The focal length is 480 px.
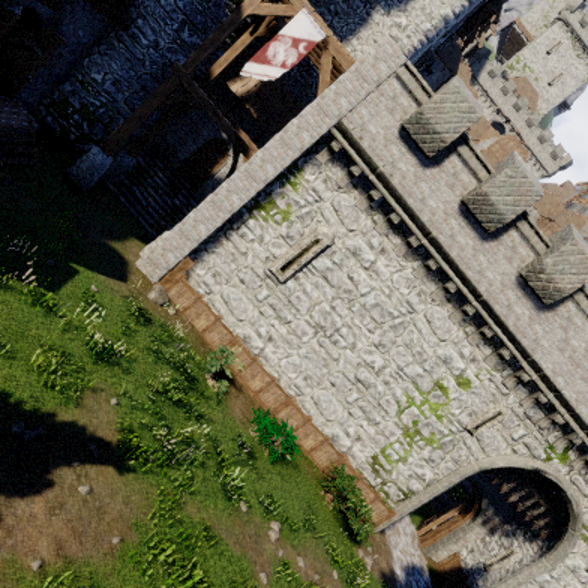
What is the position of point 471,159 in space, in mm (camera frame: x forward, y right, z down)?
(15000, 5384, -4142)

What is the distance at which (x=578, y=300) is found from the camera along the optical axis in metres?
16.0

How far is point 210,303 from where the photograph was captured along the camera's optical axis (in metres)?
17.0

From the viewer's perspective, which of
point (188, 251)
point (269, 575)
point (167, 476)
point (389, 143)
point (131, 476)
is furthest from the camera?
point (188, 251)

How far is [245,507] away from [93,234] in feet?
30.9

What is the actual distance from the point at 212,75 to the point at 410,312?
1156 cm

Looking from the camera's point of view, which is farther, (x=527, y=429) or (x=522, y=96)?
(x=522, y=96)

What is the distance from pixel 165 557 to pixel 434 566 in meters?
16.6

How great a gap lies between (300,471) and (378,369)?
4.49 meters

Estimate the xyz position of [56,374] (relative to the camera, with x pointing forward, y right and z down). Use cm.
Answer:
(978, -500, 167)

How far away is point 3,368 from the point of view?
28.7 feet

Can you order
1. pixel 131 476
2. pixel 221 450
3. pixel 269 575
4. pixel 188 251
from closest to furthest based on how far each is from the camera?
pixel 131 476 → pixel 269 575 → pixel 221 450 → pixel 188 251

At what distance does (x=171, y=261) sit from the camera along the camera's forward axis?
16.2 m

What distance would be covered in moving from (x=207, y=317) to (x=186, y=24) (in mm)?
10768

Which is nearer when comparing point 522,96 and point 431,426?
point 431,426

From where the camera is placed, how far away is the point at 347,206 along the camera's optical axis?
1599cm

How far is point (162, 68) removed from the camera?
17780mm

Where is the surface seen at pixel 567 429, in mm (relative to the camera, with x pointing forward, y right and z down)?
(17774, 9496, 4708)

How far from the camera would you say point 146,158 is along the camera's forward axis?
67.7 feet

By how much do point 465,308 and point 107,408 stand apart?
11646mm

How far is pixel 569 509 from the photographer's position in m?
18.5

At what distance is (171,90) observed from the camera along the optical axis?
15693mm
